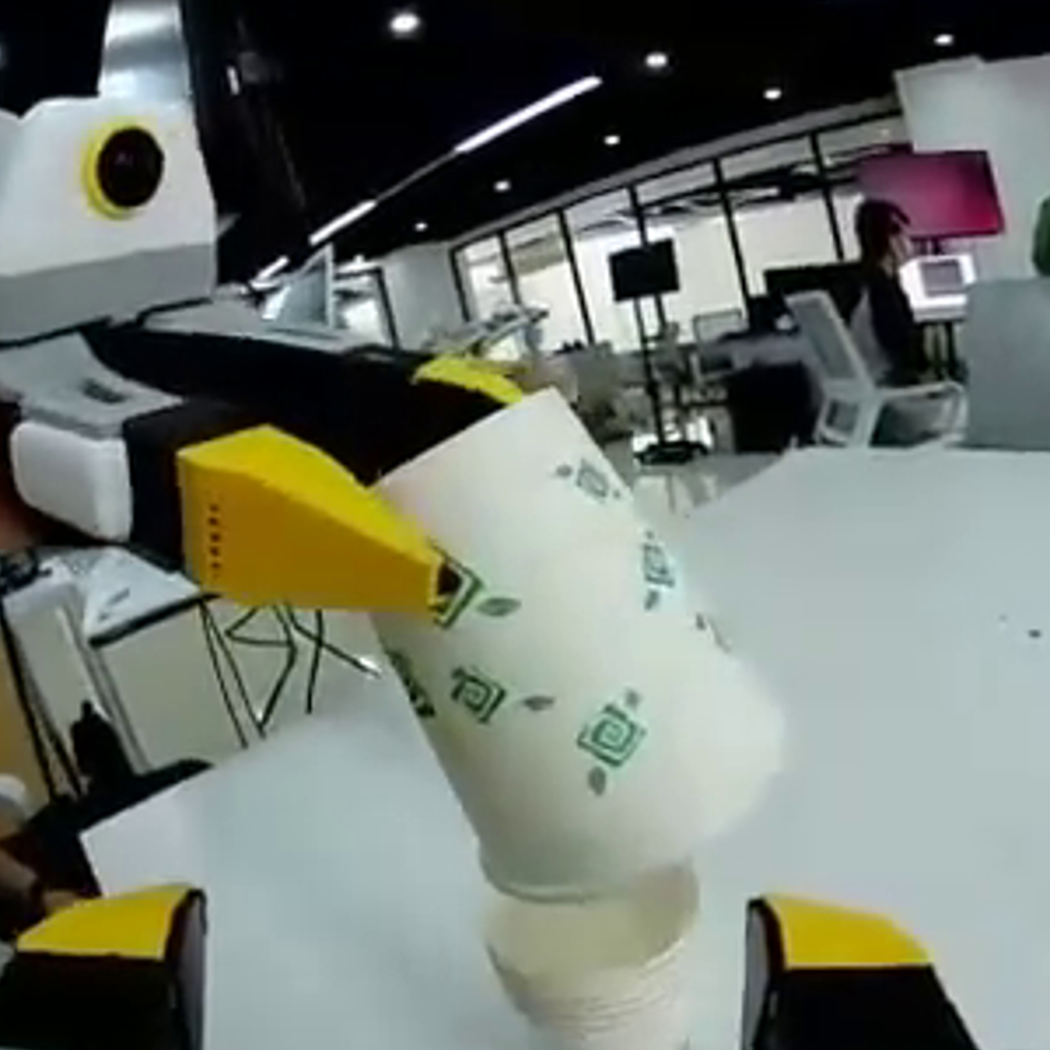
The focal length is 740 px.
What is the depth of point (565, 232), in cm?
541.4
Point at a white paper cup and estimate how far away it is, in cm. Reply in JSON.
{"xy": [600, 733], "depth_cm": 12.3}
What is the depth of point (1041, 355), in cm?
114.5
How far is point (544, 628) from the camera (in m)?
0.12
